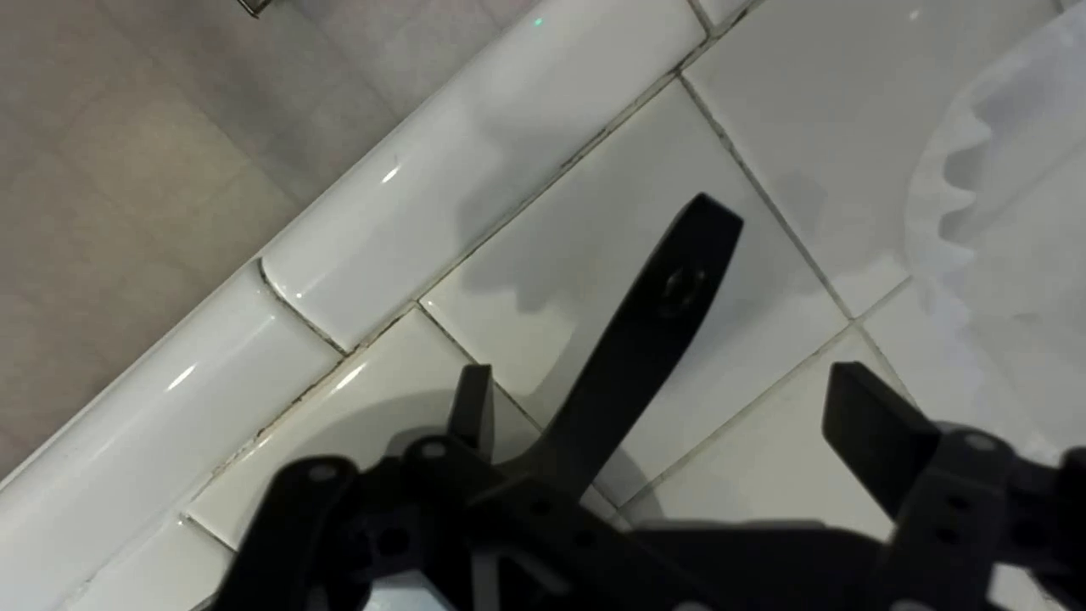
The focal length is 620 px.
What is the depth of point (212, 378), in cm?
20.2
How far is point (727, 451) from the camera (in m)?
0.235
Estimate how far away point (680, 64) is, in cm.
19.3
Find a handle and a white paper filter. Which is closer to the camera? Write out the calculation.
Handle: at (627, 365), depth ~ 15.8 cm
White paper filter: at (1010, 297), depth ~ 22.9 cm
Compare the depths: 15.8 < 22.9
Answer: handle
